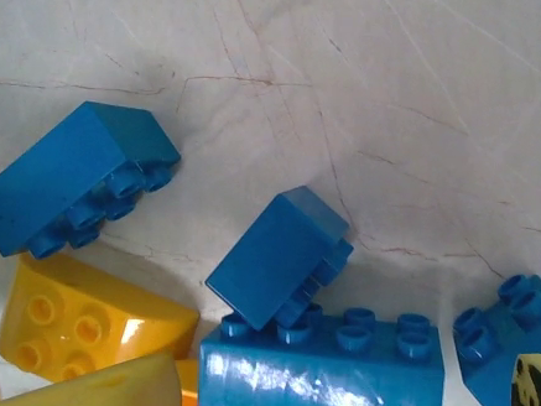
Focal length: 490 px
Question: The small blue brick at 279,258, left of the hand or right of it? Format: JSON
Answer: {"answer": "left"}

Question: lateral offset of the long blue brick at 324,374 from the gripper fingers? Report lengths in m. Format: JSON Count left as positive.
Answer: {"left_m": 0.005}

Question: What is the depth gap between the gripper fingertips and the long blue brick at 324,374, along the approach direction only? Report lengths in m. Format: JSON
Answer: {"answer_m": 0.023}

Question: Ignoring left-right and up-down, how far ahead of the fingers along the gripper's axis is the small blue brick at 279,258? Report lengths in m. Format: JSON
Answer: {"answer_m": 0.035}

